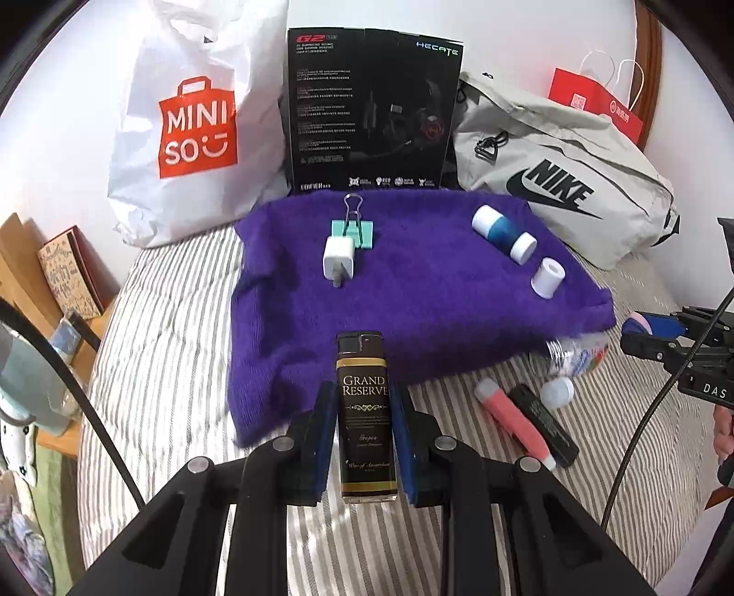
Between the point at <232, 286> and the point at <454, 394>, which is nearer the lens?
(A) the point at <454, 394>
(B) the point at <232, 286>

A

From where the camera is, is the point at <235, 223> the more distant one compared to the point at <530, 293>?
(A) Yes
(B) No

A

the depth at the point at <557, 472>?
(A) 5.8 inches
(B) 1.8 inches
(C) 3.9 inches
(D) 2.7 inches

A

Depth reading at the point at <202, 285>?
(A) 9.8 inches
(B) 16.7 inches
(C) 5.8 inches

A

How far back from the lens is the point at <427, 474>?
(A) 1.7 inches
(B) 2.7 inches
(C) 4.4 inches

B

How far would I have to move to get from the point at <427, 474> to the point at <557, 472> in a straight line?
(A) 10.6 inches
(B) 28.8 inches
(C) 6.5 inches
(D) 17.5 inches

C

